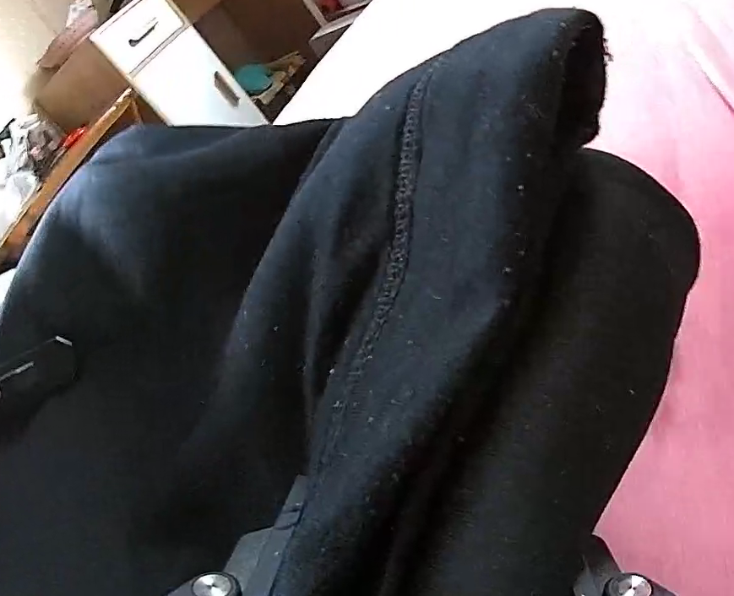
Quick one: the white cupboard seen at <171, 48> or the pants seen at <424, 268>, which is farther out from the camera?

The white cupboard

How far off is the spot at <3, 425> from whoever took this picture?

183 millimetres

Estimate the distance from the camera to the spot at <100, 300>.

197 millimetres

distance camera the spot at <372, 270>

108 millimetres

